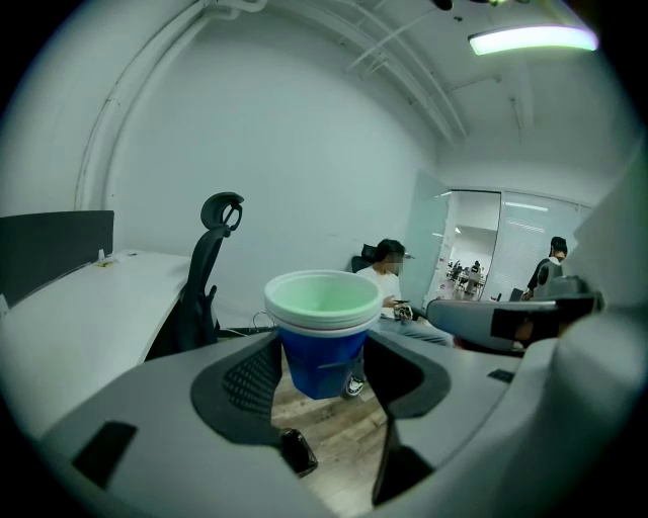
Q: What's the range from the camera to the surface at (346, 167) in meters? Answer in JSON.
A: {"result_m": 1.35}
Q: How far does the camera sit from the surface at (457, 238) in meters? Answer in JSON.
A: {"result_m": 3.27}
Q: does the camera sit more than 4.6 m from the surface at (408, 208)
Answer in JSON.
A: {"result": false}
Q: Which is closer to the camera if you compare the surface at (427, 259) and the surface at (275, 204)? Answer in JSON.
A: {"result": "surface at (275, 204)"}
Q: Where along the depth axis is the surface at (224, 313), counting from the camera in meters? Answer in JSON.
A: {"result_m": 1.11}
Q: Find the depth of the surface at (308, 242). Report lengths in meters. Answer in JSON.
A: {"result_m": 1.35}
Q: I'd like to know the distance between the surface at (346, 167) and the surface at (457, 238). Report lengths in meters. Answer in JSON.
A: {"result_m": 3.84}
